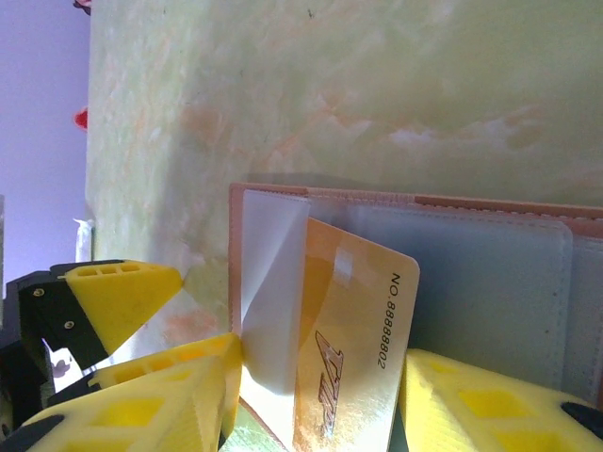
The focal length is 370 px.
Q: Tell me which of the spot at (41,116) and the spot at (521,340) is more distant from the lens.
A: the spot at (41,116)
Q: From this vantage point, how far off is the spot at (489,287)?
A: around 3.5 in
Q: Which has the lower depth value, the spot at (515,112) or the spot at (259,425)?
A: the spot at (515,112)
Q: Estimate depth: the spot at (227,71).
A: around 7.6 in
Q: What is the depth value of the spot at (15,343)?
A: around 5.9 in
